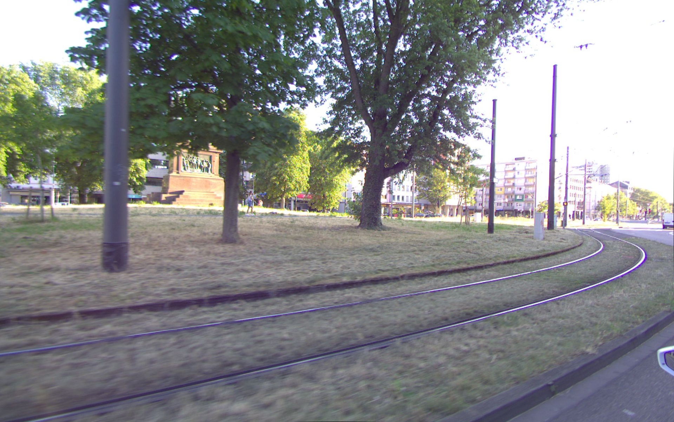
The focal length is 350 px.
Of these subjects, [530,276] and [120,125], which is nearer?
[120,125]

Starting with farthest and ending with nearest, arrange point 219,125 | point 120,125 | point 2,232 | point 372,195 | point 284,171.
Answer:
point 284,171
point 372,195
point 2,232
point 219,125
point 120,125

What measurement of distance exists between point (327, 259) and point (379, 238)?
429 centimetres

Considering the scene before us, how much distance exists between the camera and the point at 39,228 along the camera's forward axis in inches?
404

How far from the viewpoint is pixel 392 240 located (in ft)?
37.4

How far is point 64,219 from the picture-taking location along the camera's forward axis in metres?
12.4

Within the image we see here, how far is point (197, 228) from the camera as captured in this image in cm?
1207

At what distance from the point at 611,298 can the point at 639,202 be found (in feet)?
306

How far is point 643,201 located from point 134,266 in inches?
3892

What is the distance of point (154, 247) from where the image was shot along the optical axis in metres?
8.21

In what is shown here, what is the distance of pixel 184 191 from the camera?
30.6 m

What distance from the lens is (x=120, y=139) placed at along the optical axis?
20.0 ft

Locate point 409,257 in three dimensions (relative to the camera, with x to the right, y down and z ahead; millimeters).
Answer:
(1712, 1051, 8514)

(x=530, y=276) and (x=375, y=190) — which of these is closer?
(x=530, y=276)

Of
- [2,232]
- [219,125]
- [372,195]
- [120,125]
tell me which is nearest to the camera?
[120,125]

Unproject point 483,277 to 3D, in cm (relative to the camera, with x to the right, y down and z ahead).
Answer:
(316, 134, 755)

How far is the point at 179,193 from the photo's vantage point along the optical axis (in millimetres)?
30203

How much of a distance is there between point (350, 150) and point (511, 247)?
29.5ft

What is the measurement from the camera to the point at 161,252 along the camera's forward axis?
7597 mm

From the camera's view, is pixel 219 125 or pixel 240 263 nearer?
pixel 240 263

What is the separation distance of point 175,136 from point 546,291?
28.8ft

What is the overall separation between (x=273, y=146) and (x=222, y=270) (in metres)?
3.83

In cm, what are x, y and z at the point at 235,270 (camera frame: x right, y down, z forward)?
(-194, 102, 642)
